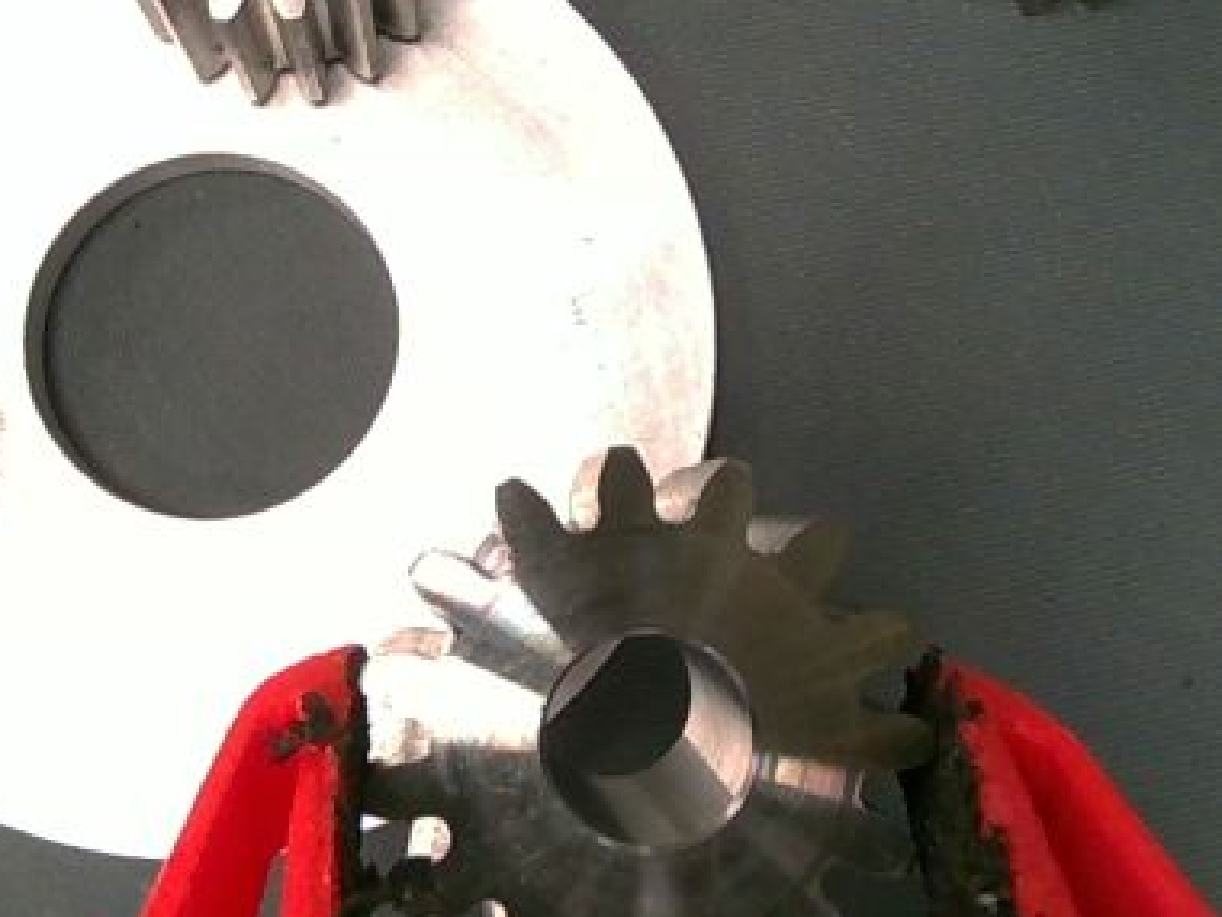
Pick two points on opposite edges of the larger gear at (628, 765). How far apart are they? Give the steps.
Actual size ≈ 3.3 cm
Edge pixels: (465, 909), (824, 592)
Size in the image = √((824 − 465)² + (909 − 592)²) = 479 px
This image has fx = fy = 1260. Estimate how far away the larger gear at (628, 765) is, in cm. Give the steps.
Depth = focal length × actual size ÷ size in the image = 1260 × 3.3 ÷ 479 = 8.7 cm
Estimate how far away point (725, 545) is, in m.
0.09
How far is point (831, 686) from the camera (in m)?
0.09
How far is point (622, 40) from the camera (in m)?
0.19
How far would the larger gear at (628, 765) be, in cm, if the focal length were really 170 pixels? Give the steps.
Depth = focal length × actual size ÷ size in the image = 170 × 3.3 ÷ 479 = 1.2 cm
